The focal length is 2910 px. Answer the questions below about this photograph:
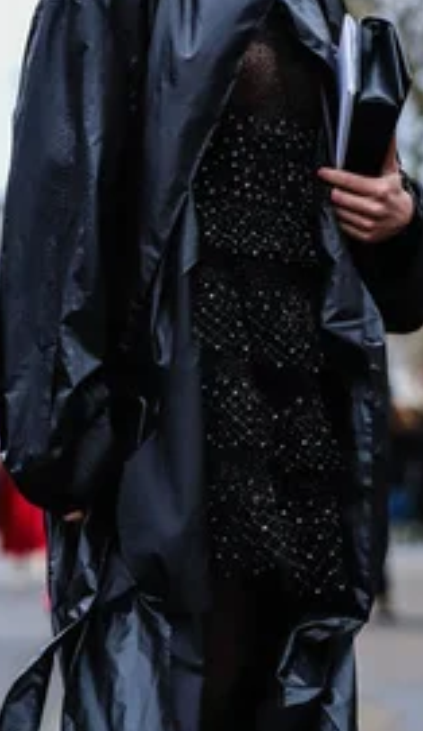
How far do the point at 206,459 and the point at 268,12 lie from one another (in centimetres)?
58

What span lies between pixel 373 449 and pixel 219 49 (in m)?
0.56

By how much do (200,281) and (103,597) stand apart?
41 centimetres

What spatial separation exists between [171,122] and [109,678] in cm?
69

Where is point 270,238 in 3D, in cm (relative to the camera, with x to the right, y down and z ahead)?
(8, -16, 370)

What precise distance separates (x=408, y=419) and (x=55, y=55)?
27299 millimetres

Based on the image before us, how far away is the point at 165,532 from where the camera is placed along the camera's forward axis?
3560 mm

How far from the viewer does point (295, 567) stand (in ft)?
12.2

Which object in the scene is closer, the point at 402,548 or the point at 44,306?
the point at 44,306

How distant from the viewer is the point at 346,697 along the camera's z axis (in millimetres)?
3695

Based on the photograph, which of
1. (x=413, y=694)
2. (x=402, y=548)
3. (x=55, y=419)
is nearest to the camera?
(x=55, y=419)

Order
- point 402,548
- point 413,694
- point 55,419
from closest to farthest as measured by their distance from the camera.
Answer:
point 55,419, point 413,694, point 402,548

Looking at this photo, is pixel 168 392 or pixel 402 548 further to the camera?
pixel 402 548

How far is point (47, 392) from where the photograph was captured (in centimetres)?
356

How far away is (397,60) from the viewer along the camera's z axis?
12.3 feet

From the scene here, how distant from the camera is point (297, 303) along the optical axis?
3723mm

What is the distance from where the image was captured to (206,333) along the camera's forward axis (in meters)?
3.63

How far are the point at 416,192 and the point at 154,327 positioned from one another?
1.62ft

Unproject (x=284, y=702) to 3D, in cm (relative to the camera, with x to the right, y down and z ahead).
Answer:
(9, 42, 363)

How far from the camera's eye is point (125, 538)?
358 cm

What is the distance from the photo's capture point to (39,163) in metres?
3.62

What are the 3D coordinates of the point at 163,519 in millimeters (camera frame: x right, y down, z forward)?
(-59, 188, 3565)
